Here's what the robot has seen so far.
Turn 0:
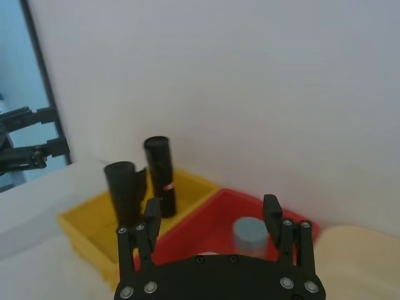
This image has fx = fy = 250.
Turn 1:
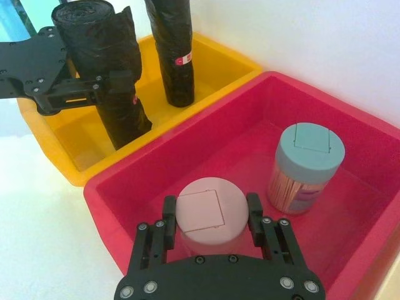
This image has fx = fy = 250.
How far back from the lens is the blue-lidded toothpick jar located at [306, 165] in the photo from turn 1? Roughly 0.176 m.
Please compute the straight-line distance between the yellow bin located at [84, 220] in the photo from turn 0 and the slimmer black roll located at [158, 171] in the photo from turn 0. Roughly 0.159 m.
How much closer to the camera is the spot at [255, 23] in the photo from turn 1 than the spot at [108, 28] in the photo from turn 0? 0.232 m.
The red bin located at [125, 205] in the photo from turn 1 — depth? Roughly 0.227 m.
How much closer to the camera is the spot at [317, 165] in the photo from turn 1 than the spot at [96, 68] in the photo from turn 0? 0.422 m.
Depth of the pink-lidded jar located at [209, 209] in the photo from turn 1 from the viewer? Roughly 0.149 m.
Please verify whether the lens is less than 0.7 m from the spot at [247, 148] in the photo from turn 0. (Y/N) Y.
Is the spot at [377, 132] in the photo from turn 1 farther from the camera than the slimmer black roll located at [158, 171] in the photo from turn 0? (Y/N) N.
